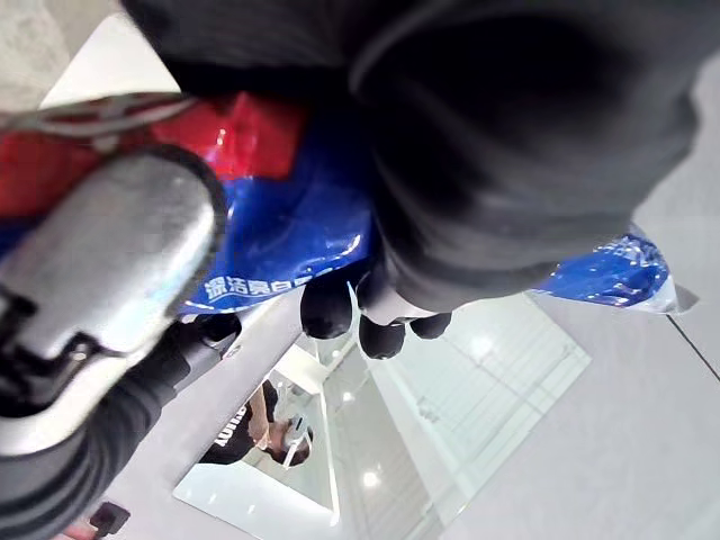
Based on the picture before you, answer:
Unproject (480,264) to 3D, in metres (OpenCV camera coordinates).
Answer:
(0.025, -0.004, 0.075)

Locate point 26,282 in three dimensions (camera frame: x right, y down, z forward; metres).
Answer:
(-0.071, 0.000, 0.069)

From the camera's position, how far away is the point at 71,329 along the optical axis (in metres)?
0.073

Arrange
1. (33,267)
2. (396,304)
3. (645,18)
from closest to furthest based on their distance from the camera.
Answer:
(645,18) → (33,267) → (396,304)

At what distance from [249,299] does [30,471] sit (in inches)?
2.89

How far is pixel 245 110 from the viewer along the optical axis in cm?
7.6

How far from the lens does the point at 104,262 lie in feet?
0.236

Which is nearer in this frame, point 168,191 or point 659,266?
point 168,191

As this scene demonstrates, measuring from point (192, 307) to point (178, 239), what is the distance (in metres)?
0.020

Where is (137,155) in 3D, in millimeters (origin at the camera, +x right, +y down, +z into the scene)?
(-47, -26, 68)

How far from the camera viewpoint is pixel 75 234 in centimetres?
7.0

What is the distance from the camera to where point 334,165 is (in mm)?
83

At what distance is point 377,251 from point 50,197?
69mm

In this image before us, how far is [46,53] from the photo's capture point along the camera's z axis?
17.0 cm

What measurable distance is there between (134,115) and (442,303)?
0.268ft

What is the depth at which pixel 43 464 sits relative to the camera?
0.288 ft

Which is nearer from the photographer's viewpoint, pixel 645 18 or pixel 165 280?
pixel 645 18

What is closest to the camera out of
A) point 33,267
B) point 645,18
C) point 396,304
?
point 645,18

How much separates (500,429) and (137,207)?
1.090 meters

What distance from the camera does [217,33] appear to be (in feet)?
0.233

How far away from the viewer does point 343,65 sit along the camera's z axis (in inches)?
2.59

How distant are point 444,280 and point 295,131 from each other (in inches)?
1.97

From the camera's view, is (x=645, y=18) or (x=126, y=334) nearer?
(x=645, y=18)
